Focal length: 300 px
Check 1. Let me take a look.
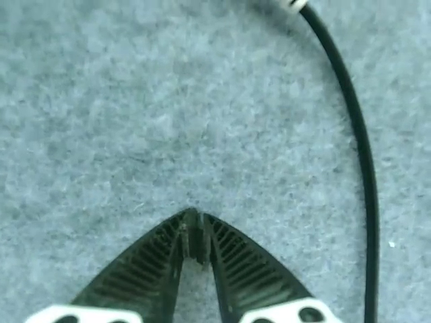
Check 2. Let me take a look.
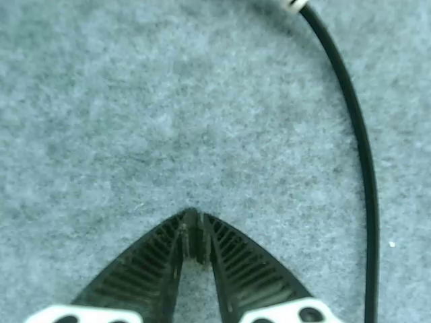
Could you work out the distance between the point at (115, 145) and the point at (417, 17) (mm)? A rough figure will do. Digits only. 118
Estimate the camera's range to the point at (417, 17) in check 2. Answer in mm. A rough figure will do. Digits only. 109
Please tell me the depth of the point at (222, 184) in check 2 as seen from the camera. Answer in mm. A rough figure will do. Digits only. 115
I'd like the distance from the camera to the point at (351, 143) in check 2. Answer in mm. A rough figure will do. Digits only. 115
